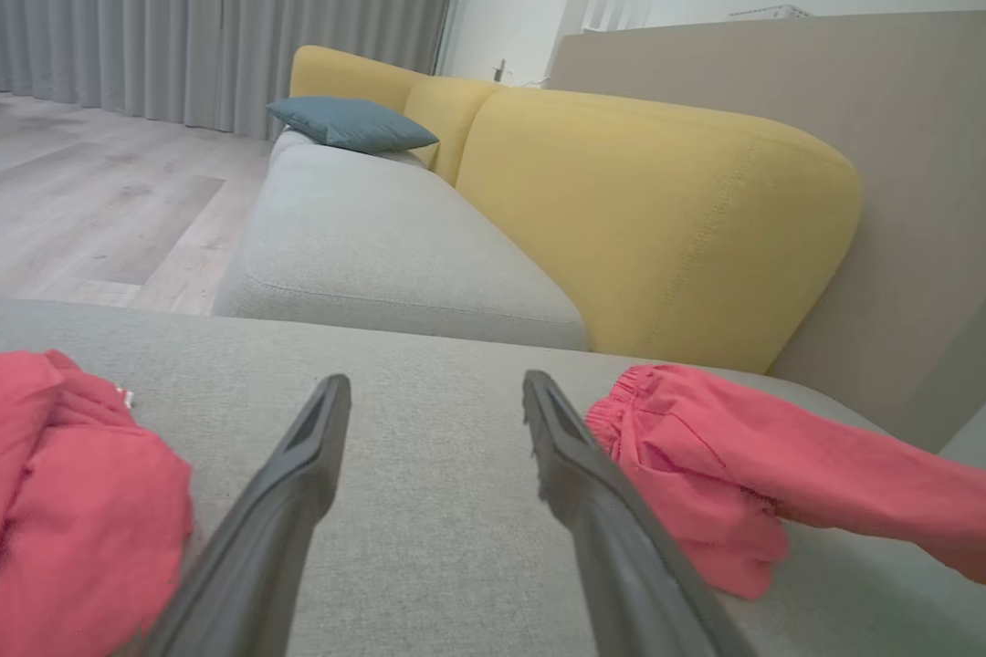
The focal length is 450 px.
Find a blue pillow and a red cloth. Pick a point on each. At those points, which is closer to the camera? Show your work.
Blue pillow: at (354, 124), depth ≈ 152.1 cm
Red cloth: at (21, 494), depth ≈ 15.6 cm
Depths: 15.6 < 152.1
Closer: red cloth
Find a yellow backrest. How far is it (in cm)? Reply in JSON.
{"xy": [675, 206], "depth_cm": 63.3}
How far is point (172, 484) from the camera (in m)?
0.182
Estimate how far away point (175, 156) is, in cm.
228.5
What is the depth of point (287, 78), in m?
3.121
